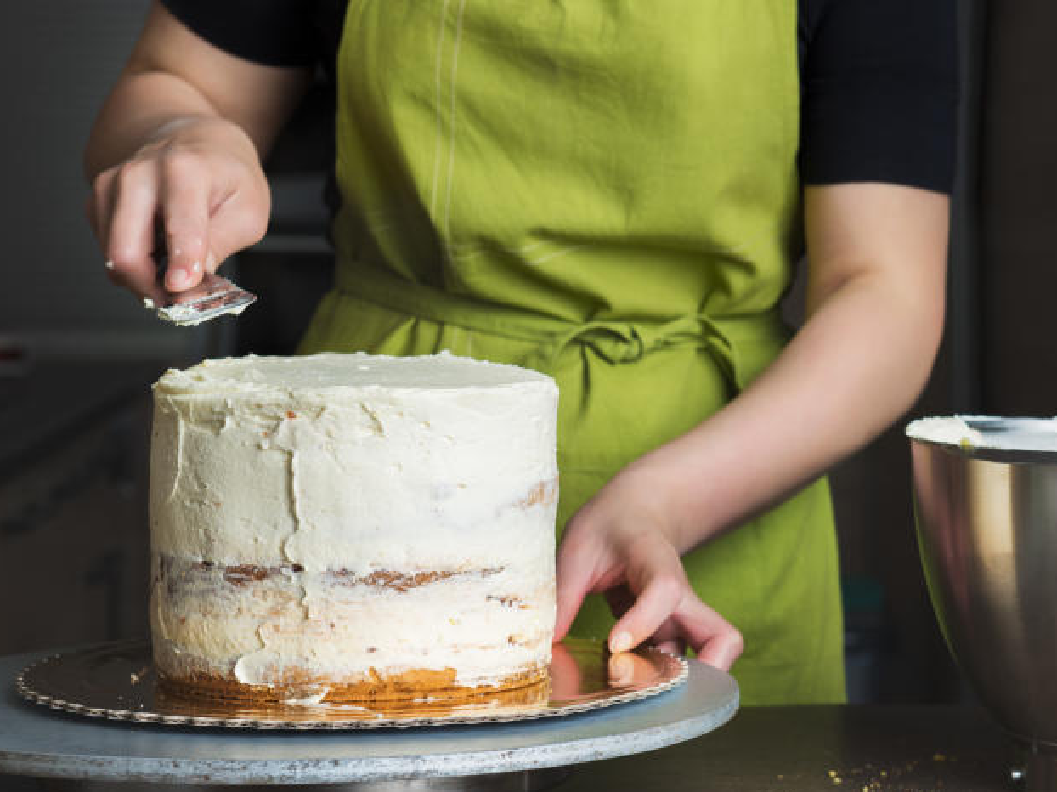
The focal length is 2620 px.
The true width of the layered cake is 167 millimetres.
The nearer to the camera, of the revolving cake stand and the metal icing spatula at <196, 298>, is the revolving cake stand.
